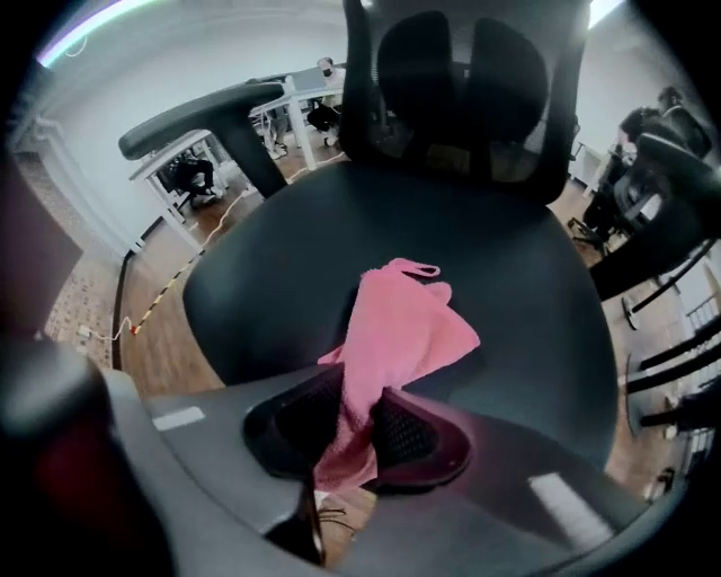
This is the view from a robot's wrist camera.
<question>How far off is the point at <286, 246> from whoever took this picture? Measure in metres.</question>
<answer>0.180m</answer>
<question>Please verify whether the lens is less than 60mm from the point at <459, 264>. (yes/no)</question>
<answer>no</answer>
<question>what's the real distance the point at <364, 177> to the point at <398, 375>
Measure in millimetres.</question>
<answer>302mm</answer>
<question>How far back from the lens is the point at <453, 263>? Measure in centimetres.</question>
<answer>15.2cm</answer>
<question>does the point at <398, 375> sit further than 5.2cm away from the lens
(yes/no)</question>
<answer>yes</answer>
